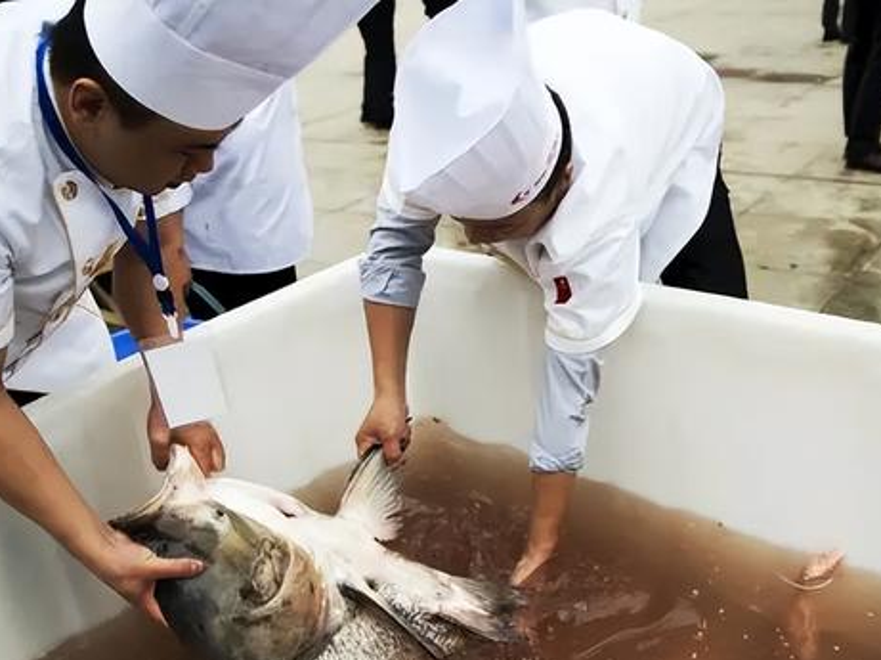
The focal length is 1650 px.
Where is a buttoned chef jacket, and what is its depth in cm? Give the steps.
Location: (601, 209)
Edge pixels: (532, 465), (662, 37)
Apparent size = √((662 − 532)² + (465 − 37)²) = 447 px
Actual size ≈ 62.1 cm
Distance = focal length × actual size / apparent size = 1650 × 62.1 / 447 = 229.2 cm
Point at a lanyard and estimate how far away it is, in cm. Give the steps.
Location: (128, 230)
Edge pixels: (37, 46), (174, 333)
Apparent size = √((174 − 37)² + (333 − 46)²) = 318 px
Actual size ≈ 40.0 cm
Distance = focal length × actual size / apparent size = 1650 × 40.0 / 318 = 207.5 cm
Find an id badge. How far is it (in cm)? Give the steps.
Location: (186, 381)
Edge pixels: (167, 345), (207, 419)
Apparent size = √((207 − 167)² + (419 − 345)²) = 84 px
Actual size ≈ 11.3 cm
Distance = focal length × actual size / apparent size = 1650 × 11.3 / 84 = 222.0 cm
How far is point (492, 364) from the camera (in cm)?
273.8
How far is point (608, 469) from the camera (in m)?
2.61
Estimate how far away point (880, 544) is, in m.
2.35
